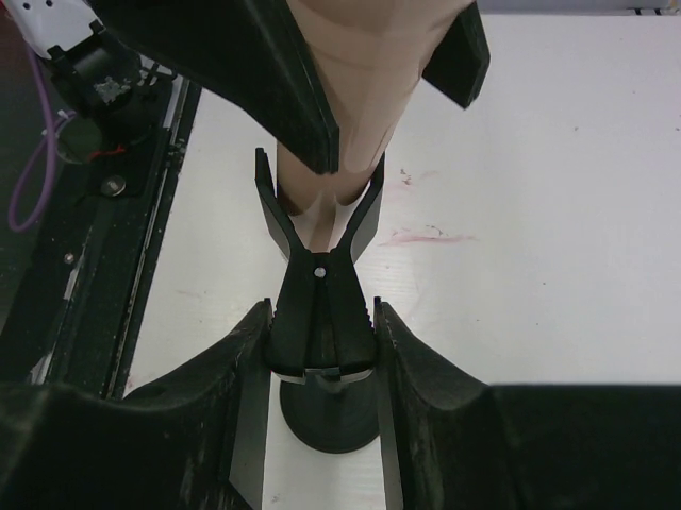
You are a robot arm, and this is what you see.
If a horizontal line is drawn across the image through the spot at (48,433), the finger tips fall above it.
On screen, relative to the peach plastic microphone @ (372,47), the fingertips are lower.
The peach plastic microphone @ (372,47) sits 9.5cm from the gripper's fingertips.
